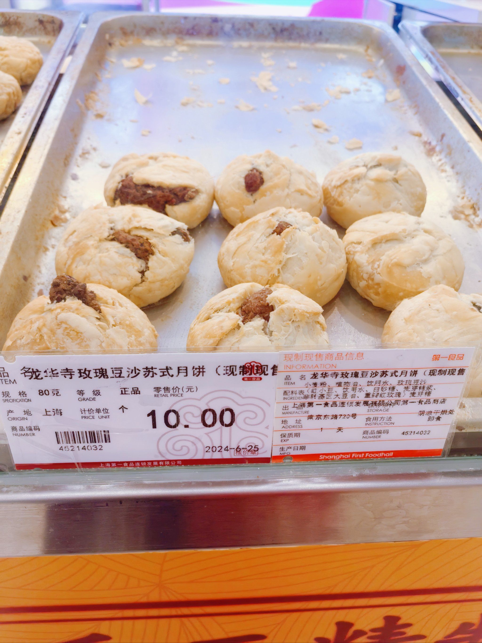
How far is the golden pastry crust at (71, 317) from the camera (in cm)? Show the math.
Opposite edges: (7, 333), (156, 331)
True size ≈ 7.0 cm
Size in pixels = √((156 - 7)² + (333 - 331)²) = 149 px
Focal length ≈ 500 px
Distance from the camera = focal length · true size / size in pixels = 500 · 7.0 / 149 = 23.5 cm
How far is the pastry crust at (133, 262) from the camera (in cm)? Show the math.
Opposite edges: (66, 227), (186, 275)
True size ≈ 7.3 cm
Size in pixels = √((186 - 66)² + (275 - 227)²) = 129 px
Distance from the camera = focal length · true size / size in pixels = 500 · 7.3 / 129 = 28.3 cm
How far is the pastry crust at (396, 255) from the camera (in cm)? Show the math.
Opposite edges: (346, 261), (463, 261)
True size ≈ 6.8 cm
Size in pixels = 463 - 346 = 117 px
Distance from the camera = focal length · true size / size in pixels = 500 · 6.8 / 117 = 29.1 cm
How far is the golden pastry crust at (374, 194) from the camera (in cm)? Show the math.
Opposite edges: (322, 190), (426, 190)
True size ≈ 7.1 cm
Size in pixels = 426 - 322 = 104 px
Distance from the camera = focal length · true size / size in pixels = 500 · 7.1 / 104 = 34.1 cm
